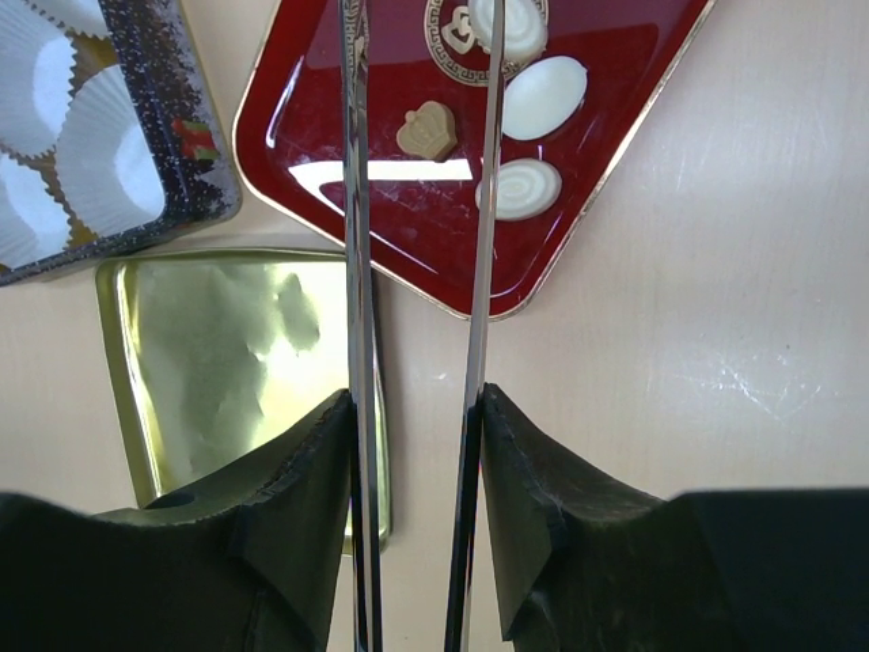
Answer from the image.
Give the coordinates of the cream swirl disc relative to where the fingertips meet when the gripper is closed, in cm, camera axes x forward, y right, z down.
(8.5, 4.1, -8.0)
